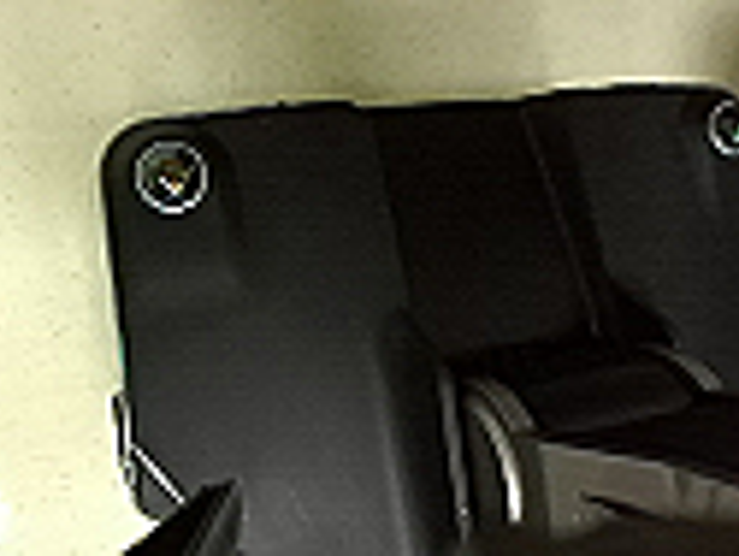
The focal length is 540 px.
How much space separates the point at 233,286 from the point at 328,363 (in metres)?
0.096

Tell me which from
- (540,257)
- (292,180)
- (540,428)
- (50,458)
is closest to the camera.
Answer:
(540,428)

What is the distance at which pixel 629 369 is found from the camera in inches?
16.13

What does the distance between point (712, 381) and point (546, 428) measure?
0.143 meters

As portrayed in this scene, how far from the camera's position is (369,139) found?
462 mm

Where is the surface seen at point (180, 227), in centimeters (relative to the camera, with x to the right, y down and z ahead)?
(-14.8, -3.9, 40.9)

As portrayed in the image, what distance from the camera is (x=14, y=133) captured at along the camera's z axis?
62.1 centimetres

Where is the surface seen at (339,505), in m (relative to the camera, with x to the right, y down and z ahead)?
(-0.022, 0.169, 0.399)

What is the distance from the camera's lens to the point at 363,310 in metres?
0.434

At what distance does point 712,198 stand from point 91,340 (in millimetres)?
699

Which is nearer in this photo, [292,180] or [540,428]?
[540,428]

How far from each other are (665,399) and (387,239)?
9.02 inches

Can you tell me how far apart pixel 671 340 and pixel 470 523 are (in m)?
0.259

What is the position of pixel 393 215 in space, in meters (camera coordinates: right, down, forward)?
(0.019, -0.052, 0.454)

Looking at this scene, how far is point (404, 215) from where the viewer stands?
0.497m

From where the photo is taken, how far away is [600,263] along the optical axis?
0.509 metres

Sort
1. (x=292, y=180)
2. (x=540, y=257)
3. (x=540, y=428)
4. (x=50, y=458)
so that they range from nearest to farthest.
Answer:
(x=540, y=428) < (x=292, y=180) < (x=540, y=257) < (x=50, y=458)

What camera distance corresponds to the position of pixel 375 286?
1.443ft

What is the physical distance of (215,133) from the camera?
427 mm

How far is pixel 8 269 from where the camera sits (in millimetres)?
615

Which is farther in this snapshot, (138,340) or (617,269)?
(617,269)

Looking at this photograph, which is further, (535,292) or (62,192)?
(62,192)

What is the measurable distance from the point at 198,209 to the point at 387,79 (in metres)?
0.462
